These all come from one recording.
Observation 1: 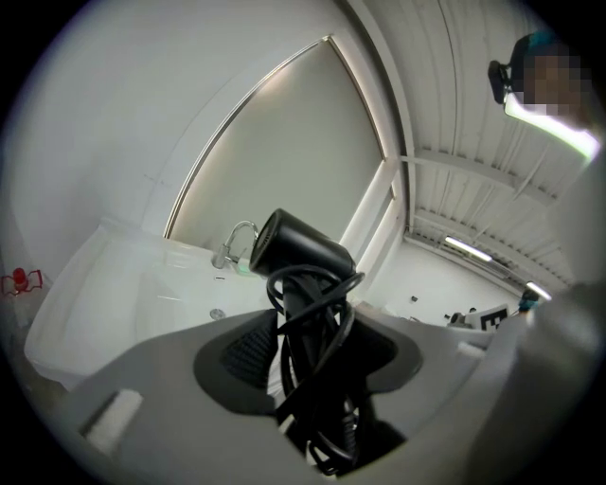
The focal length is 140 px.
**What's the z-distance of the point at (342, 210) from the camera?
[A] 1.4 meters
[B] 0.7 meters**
A

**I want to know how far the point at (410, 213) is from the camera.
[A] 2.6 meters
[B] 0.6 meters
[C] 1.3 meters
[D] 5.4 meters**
A

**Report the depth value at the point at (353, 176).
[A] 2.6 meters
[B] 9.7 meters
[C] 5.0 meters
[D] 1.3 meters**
D

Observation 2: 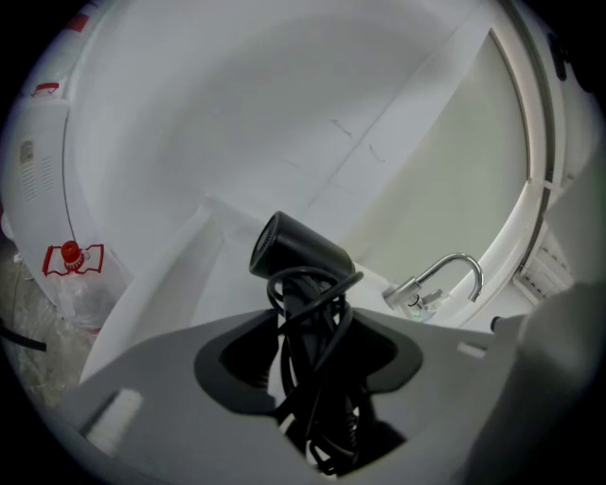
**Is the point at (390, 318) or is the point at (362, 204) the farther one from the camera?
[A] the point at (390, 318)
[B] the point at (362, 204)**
B

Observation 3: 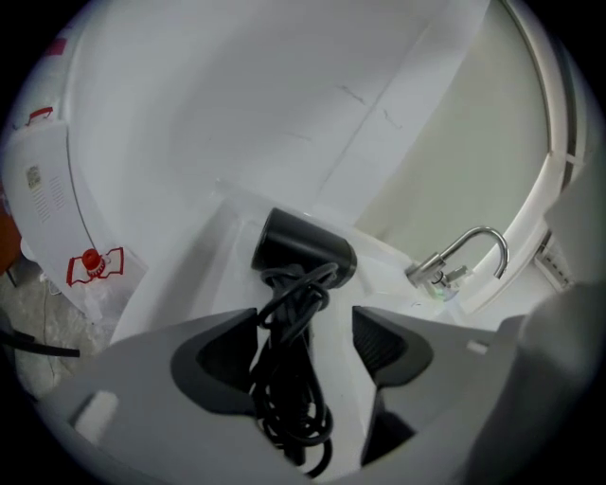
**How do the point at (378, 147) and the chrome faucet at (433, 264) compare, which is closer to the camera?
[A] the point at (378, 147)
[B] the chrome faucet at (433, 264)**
A

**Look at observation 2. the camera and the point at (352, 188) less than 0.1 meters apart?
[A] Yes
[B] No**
B

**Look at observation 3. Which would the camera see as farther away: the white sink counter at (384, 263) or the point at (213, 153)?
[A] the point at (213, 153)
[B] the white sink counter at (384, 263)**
B

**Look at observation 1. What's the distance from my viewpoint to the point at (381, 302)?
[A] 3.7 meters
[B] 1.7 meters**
A

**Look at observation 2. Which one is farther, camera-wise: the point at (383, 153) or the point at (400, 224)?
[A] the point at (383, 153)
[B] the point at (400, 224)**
B

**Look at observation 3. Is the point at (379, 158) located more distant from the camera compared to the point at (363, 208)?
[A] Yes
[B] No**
B

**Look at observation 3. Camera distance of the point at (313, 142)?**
0.2 meters

